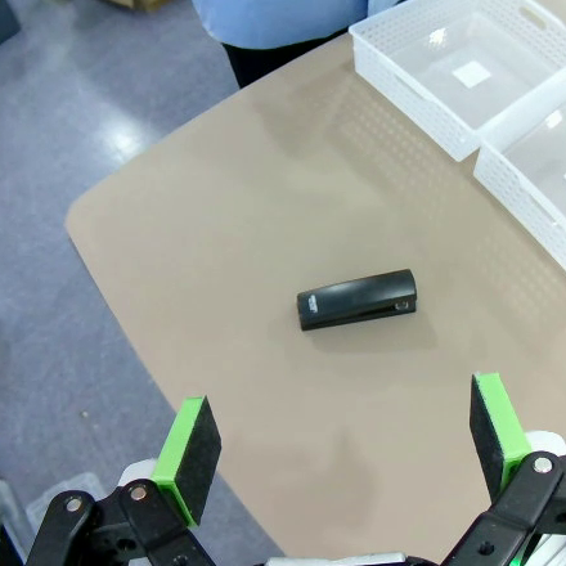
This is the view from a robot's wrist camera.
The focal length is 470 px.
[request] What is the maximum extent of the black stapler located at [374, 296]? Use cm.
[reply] around 11.3 centimeters
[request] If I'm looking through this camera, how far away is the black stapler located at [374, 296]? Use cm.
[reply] It's 43.3 centimeters away.
